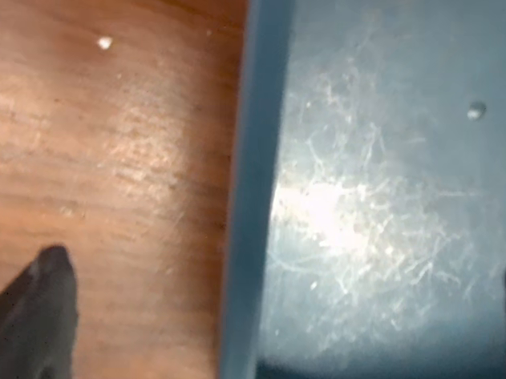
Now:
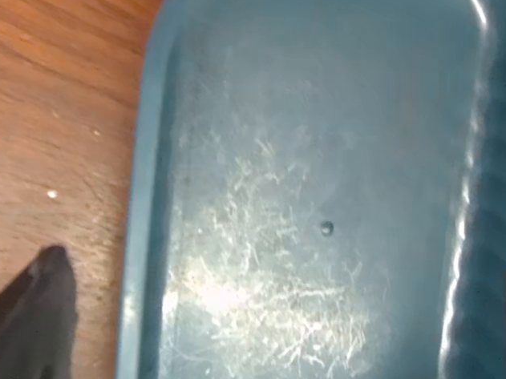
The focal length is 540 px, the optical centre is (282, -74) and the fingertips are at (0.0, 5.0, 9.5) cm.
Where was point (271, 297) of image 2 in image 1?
[399, 197]
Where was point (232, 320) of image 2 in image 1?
[348, 223]
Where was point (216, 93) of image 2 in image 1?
out of view
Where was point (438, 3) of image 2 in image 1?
out of view
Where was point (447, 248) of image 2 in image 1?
out of view
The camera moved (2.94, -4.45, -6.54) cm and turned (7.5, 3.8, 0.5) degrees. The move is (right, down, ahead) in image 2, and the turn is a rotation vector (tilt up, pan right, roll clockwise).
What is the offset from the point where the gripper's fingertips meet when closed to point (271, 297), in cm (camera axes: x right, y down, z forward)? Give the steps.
In image 1: (399, 197)
Lens distortion: small
Corrected for the turn = (399, 197) rotated by (-7.5, -3.8, -0.5) degrees = (372, 287)
Disparity in x = 372 - 271 = 101 px
Pixels from centre = 372 - 282 = 90 px
Depth = (focal length * move right - pixels from centre * move ahead) / disparity = (540 * 2.94 - 90 * (-6.54)) / 101 = (1587.6 - (-588.6)) / 101 = 2176.2 / 101 = 21.5 cm
Right of the camera ≈ -0.4 cm
Down from the camera ≈ 13.8 cm
Offset = (right, down, depth) - fingertips = (-0.4, 13.8, 21.5) - (0.0, 5.0, 9.5) = (-0.4, 8.8, 12.0) cm
Would closing now pinch that exact spot? no
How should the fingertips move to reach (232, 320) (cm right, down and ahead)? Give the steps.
In image 1: (348, 223)
Lens distortion: small
Corrected for the turn = (348, 223) rotated by (-7.5, -3.8, -0.5) degrees = (319, 320)
Disparity in x = 319 - 232 = 87 px
Pixels from centre = 319 - 282 = 37 px
Depth = (focal length * move right - pixels from centre * move ahead) / disparity = (540 * 2.94 - 37 * (-6.54)) / 87 = (1587.6 - (-241.98)) / 87 = 1829.58 / 87 = 21.0 cm
Right of the camera ≈ -1.9 cm
Down from the camera ≈ 14.4 cm
Offset = (right, down, depth) - fingertips = (-1.9, 14.4, 21.0) - (0.0, 5.0, 9.5) = (-1.9, 9.4, 11.5) cm
Would closing now pinch that exact spot? no
